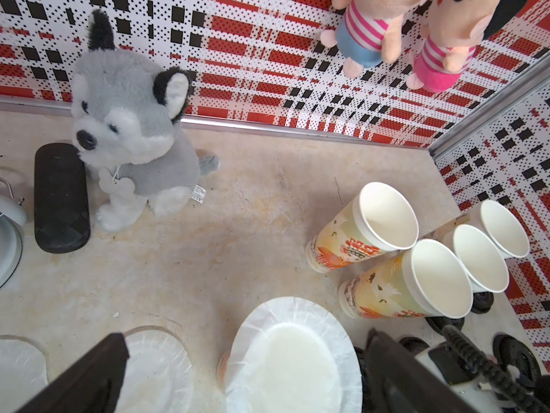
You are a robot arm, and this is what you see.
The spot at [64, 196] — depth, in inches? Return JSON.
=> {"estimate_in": 12.4}
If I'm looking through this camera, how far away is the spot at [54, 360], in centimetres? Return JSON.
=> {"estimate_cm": 26.9}
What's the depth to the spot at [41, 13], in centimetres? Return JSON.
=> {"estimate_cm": 31.5}
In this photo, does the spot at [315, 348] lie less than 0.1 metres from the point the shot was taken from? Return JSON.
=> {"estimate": false}
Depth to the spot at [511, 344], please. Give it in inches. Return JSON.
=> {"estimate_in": 21.6}
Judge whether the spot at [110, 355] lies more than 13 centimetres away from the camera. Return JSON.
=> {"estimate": false}
